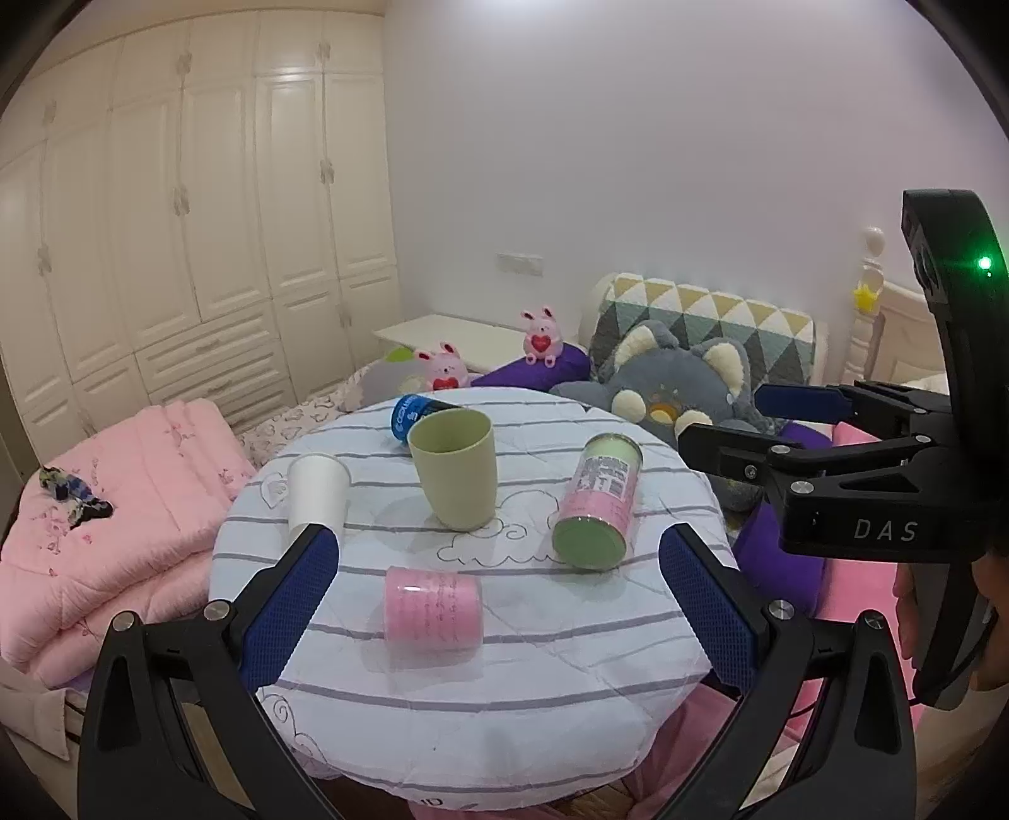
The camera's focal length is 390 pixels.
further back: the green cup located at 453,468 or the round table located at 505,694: green cup
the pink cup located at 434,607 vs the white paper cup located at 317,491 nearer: pink cup
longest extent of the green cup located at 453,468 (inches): 5
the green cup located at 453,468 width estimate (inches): 3
